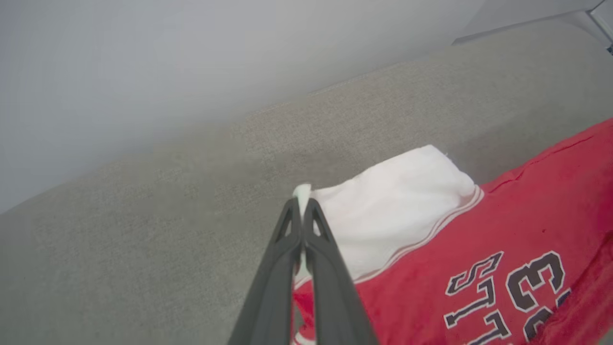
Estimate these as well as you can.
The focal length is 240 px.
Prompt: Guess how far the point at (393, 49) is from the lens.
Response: about 43 centimetres

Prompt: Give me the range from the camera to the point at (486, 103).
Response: about 34 centimetres

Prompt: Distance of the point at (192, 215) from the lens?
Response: about 25 centimetres

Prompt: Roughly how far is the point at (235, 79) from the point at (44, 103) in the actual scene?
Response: about 25 centimetres

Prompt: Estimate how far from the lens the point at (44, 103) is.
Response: about 28 centimetres

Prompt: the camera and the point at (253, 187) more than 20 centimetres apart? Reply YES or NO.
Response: YES

